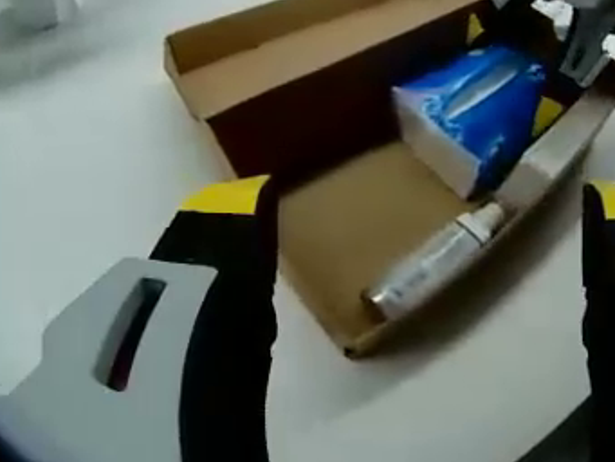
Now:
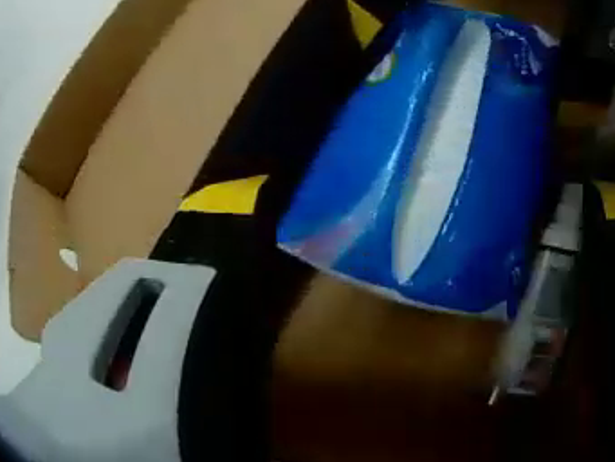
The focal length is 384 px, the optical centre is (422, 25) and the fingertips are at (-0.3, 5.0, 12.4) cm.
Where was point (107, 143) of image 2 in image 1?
[226, 66]
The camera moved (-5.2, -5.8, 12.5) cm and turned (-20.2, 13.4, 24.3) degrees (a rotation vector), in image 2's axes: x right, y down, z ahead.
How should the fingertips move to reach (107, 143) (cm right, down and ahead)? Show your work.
Match in image 1: (226, 66)
Lens distortion: too large to triangulate
Depth by eye: about 16.2 cm
Right of the camera: about -18.7 cm
Down from the camera: about 7.0 cm
From the fingertips = (right, down, depth) - fingertips = (-18.7, 7.0, 16.2) - (-0.3, 5.0, 12.4) = (-18.4, 2.0, 3.8) cm
Between the fingers? no
